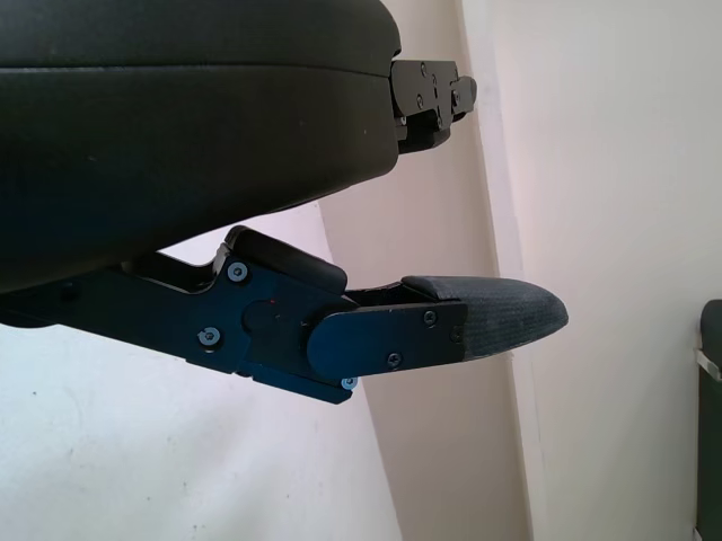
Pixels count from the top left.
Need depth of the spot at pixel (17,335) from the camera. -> 20.1 cm.
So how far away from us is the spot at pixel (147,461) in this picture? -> 26.8 cm.
